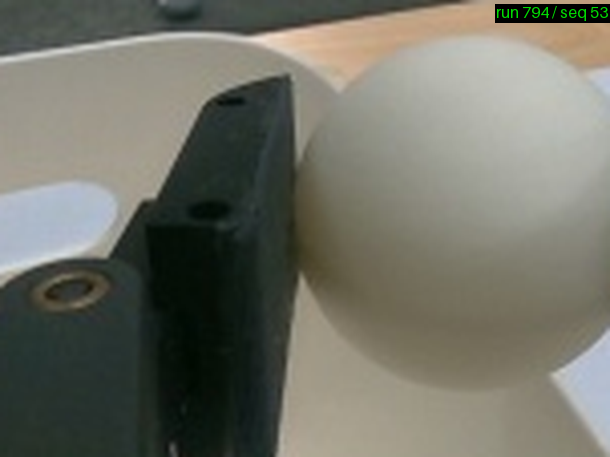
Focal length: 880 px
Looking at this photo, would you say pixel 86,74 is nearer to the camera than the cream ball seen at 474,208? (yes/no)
No
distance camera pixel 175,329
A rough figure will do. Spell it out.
Nine centimetres
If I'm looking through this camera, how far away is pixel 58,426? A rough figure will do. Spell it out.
Six centimetres
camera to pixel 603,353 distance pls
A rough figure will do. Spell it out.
Thirty-three centimetres
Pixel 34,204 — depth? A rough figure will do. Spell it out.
Thirty-six centimetres
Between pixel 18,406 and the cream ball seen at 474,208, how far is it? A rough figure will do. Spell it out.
Six centimetres
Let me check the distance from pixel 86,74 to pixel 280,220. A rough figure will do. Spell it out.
Twelve centimetres
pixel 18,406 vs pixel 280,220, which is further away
Pixel 280,220
